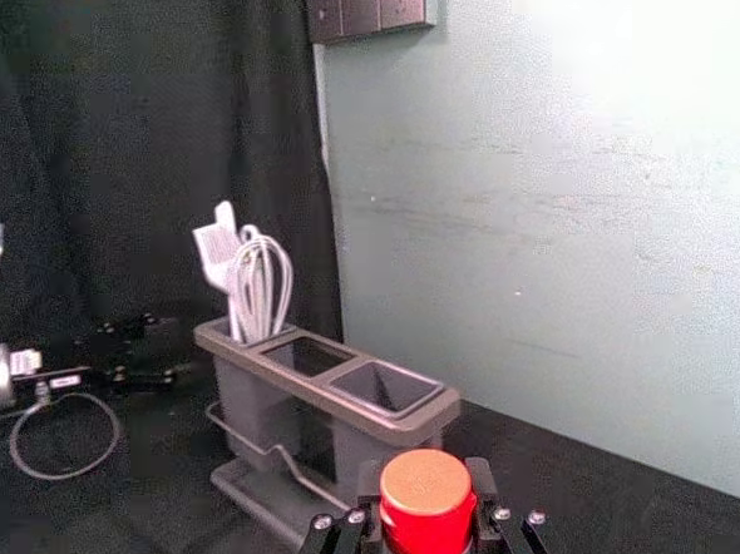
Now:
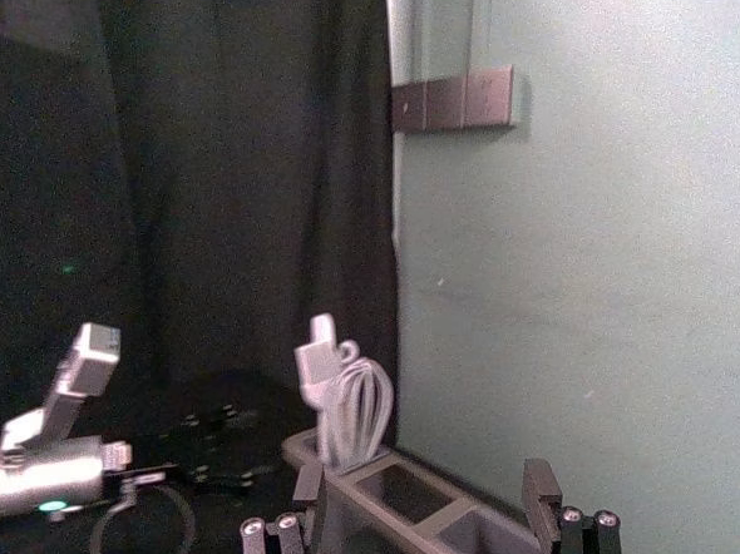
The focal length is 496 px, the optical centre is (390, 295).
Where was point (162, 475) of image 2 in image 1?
[77, 378]
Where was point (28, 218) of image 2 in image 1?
out of view
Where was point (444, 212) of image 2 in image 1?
[370, 124]
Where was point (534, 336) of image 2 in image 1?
[464, 242]
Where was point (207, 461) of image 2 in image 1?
[124, 362]
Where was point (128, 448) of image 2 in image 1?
[38, 354]
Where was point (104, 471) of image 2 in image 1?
[13, 376]
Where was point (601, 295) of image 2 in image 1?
[523, 193]
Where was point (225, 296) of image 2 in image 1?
[149, 224]
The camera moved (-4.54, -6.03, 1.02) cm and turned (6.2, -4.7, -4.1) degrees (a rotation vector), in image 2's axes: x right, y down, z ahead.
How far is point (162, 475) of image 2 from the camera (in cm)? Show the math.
Match in image 1: (77, 378)
Lens distortion: small
Without the rotation = (77, 378) rotated by (-6.2, 4.7, 4.1) degrees = (119, 408)
Disparity in y = 408 − 475 = -67 px
Pixels from centre = 408 − 295 = 113 px
Depth = (focal length × move down − pixels from centre × move ahead) / disparity = (496 × (-6.03) − 113 × 1.02) / (-67) = (-2990.88 − 115.26) / (-67) = -3106.14 / (-67) = 46.4 cm
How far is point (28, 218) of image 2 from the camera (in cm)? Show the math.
Match in image 1: out of view, so can't triangulate
Estimated depth ≈ 70.0 cm
